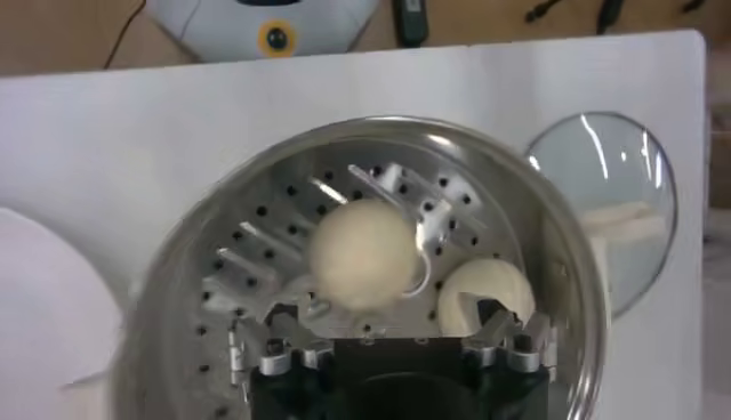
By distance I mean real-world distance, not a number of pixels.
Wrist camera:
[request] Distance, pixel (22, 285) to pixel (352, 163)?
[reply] 13.1 inches
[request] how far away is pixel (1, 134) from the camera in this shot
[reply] 13.0 inches
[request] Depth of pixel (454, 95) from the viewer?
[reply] 17.5 inches
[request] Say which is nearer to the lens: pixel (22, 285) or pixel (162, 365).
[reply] Pixel (162, 365)
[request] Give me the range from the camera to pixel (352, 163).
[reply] 10.6 inches
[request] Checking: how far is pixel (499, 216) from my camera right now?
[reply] 11.8 inches
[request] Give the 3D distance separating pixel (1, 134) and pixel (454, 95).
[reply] 17.6 inches
